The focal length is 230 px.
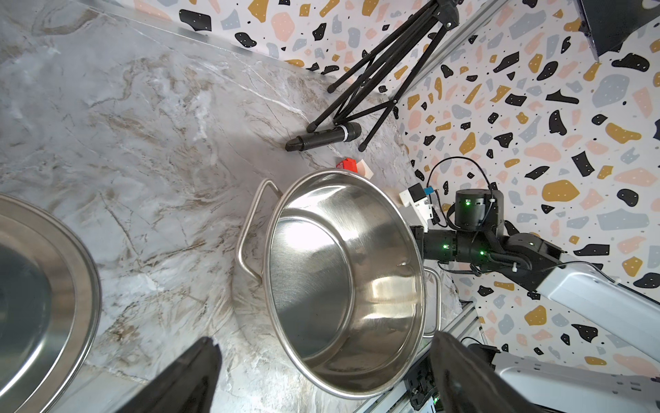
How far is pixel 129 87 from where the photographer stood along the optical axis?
14.08 inches

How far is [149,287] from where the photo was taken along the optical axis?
0.303 m

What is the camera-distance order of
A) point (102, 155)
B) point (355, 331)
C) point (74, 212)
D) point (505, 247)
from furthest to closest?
point (355, 331) > point (505, 247) > point (102, 155) > point (74, 212)

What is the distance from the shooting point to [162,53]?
1.322 ft

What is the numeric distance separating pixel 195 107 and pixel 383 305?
464 millimetres

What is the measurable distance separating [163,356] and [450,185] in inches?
32.47

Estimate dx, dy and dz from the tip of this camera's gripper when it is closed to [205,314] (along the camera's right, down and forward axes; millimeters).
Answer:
(-173, 82, 234)

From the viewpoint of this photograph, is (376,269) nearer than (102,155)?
No

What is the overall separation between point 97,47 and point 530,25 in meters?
0.926

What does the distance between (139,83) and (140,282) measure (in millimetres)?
291

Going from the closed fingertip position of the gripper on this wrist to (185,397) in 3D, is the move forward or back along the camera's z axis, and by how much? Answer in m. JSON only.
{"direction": "back", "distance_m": 0.023}

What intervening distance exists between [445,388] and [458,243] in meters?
0.372

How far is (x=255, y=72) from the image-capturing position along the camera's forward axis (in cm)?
50.9

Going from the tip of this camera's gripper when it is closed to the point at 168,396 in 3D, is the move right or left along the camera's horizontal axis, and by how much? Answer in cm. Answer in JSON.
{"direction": "left", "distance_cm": 4.5}

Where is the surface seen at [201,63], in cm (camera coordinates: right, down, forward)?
(-23.7, -27.0, 44.1)

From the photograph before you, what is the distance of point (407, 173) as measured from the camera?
2.463ft

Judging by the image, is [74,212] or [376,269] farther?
[376,269]

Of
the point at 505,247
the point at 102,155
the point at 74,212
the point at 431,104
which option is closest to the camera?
the point at 74,212

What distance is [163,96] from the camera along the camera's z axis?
1.254ft

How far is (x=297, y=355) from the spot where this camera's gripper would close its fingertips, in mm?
141

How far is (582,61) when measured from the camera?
53.7cm

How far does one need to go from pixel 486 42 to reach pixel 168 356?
3.219 ft

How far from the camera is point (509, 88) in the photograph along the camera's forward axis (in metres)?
0.634

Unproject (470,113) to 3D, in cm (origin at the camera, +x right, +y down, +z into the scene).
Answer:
(44.1, -28.9, 70.4)

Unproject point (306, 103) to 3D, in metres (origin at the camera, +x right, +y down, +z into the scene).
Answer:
(-0.050, -0.257, 0.573)

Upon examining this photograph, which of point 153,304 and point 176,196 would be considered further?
point 176,196

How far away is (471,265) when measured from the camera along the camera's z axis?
0.428 meters
